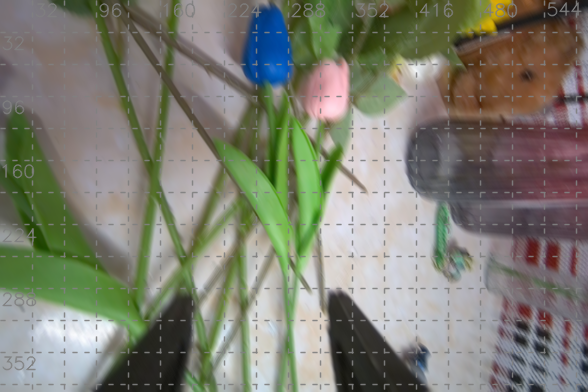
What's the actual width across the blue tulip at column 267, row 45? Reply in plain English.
3.0 centimeters
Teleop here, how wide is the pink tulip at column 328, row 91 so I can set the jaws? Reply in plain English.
I'd put it at 3.3 centimeters.
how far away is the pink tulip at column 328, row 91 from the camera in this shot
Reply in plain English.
About 18.6 centimeters from the camera.
